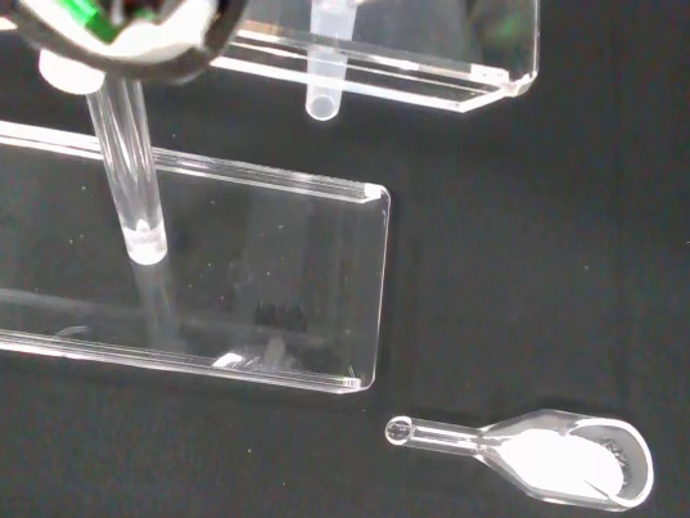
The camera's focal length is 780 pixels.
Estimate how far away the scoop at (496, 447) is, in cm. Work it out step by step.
Physical span ≈ 10.8 cm
Edges: (385, 431), (653, 471)
Apparent span = √((653 − 385)² + (471 − 431)²) = 271 px
Distance = focal length × physical span / apparent span = 780 × 10.8 / 271 = 31.1 cm
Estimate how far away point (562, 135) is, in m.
0.383
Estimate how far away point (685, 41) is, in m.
0.418
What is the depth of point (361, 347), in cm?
32.6
